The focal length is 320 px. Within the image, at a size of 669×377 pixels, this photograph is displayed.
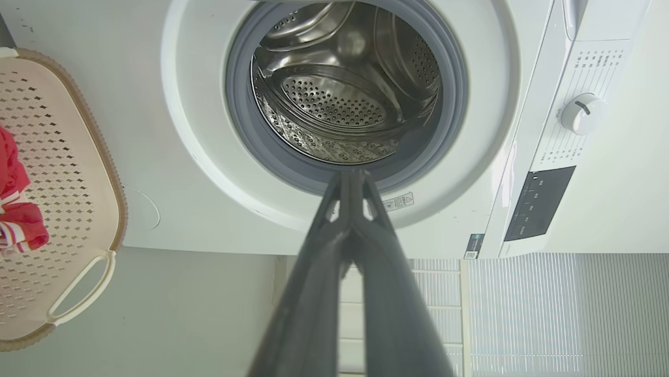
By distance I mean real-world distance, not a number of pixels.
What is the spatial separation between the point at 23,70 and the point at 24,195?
211mm

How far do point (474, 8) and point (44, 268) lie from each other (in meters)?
0.66

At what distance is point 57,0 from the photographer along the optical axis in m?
0.39

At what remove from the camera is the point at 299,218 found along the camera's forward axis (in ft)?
1.98

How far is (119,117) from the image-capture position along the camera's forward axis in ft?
1.61

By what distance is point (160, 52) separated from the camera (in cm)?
42.2

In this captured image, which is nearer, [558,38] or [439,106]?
[558,38]

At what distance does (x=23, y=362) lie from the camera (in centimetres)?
52.0

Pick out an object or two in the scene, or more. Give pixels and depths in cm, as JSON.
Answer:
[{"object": "grey gasket", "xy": [457, 98], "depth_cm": 44.0}]

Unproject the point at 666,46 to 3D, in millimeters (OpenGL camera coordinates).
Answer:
(451, 191, -374)

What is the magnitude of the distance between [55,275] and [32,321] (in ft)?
0.24

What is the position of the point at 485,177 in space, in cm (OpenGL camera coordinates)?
(23.9, 1.7, -49.6)

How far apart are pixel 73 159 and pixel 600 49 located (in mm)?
739

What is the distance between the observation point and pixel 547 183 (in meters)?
0.51

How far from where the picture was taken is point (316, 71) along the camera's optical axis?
2.667 ft

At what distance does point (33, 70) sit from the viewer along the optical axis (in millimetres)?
376

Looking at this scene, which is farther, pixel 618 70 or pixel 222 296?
pixel 222 296

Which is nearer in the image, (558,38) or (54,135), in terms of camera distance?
(558,38)
